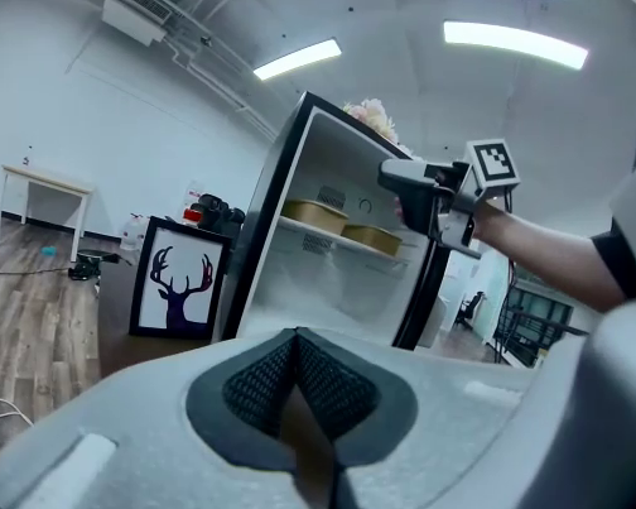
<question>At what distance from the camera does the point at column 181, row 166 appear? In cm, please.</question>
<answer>Estimated at 245.3 centimeters.</answer>
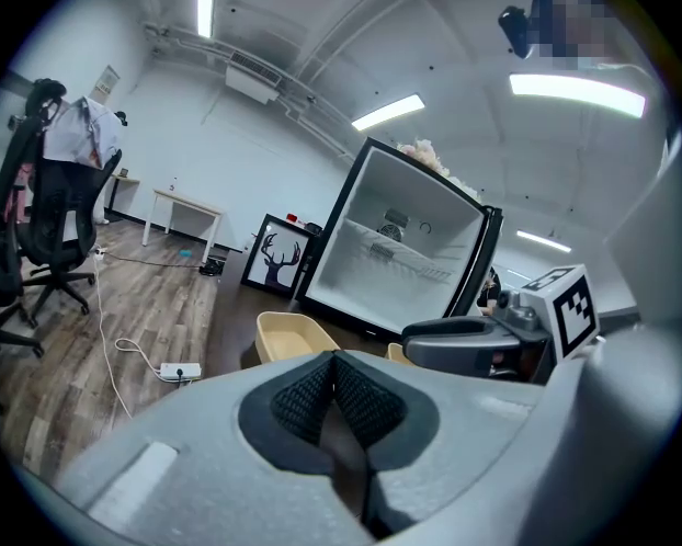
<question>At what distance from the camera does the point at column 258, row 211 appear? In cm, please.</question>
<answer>Estimated at 294.2 centimeters.</answer>
